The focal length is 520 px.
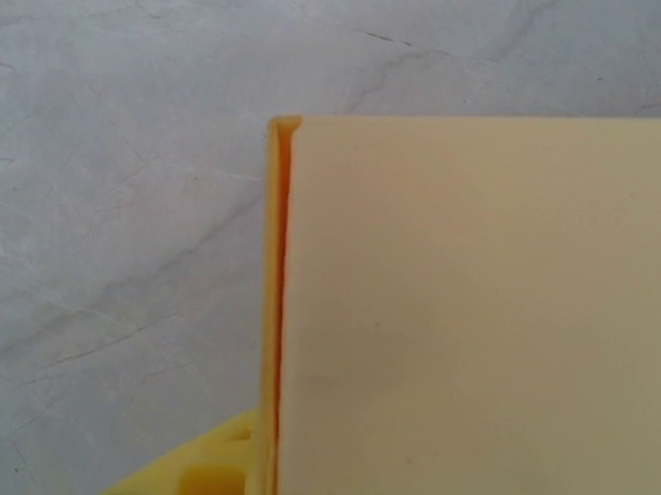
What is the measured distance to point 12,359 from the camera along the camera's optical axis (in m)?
0.151

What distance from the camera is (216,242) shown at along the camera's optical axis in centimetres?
16.5

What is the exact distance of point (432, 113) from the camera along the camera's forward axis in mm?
183

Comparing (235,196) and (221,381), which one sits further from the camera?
(235,196)

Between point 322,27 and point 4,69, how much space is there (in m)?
0.129

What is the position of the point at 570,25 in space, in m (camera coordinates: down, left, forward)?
(-0.082, -0.089, 0.197)

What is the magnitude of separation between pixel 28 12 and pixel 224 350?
0.175 metres

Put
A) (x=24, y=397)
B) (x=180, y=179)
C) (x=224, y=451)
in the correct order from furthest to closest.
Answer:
(x=180, y=179), (x=24, y=397), (x=224, y=451)

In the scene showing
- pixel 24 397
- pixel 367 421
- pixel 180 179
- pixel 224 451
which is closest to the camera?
pixel 367 421

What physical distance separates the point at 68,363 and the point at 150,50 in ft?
0.405

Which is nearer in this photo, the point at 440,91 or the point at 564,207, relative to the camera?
the point at 564,207

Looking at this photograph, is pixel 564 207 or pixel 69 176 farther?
pixel 69 176

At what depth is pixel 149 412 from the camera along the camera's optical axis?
0.144 metres

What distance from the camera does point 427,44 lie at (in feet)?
0.643

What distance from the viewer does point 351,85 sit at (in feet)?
0.621

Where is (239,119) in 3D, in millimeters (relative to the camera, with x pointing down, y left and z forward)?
(-46, 33, 185)

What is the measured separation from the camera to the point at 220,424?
0.468ft

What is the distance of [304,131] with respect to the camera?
0.057 meters

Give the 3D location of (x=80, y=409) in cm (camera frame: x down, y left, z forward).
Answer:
(4.7, 7.2, 14.5)

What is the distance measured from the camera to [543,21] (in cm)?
19.8

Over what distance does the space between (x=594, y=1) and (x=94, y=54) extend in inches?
7.65

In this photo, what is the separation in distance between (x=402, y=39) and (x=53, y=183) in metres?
0.138
